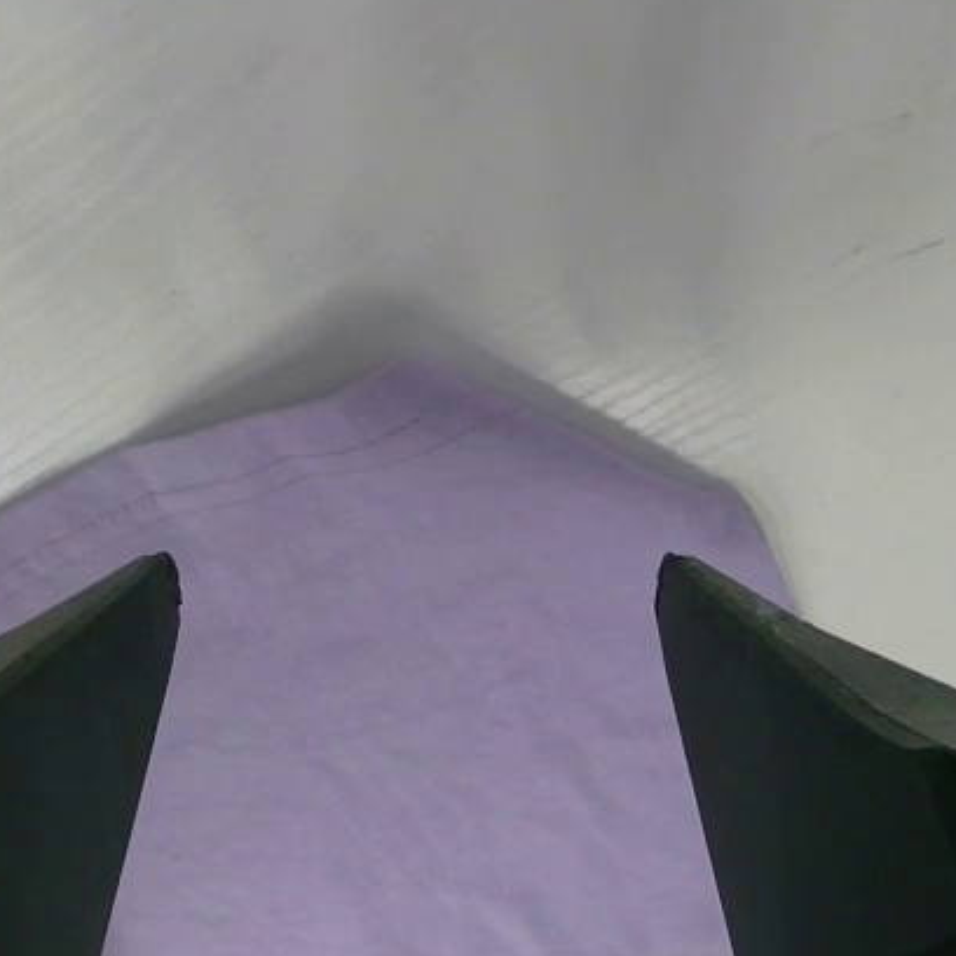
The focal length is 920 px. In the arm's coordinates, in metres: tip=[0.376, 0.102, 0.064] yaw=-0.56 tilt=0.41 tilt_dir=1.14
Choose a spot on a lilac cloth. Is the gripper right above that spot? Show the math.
Lilac cloth: pixel (422, 804)
Going straight down, the gripper lands at: (430, 448)
Gap right in the image ≈ -0.002 m
Gap up in the image ≈ -0.105 m
Image right, in the arm's axes = (cos(yaw), sin(yaw)) = (cos(-0.56), sin(-0.56)) = (0.847, -0.531)
Image up, in the arm's axes = (-sin(yaw), cos(yaw)) = (0.531, 0.847)
Move = gap right × image right + gap up × image up = -0.002 × (0.847, -0.531) + (-0.105) × (0.531, 0.847) = (-0.057, -0.088) m
New position = tip + move = (0.376, 0.102) + (-0.057, -0.088) = (0.319, 0.014) m
Length of the move = √((-0.057)² + (-0.088)²) = 0.105 m
Lined up (within 0.02 m)? 0.105 ≥ 0.02, so no
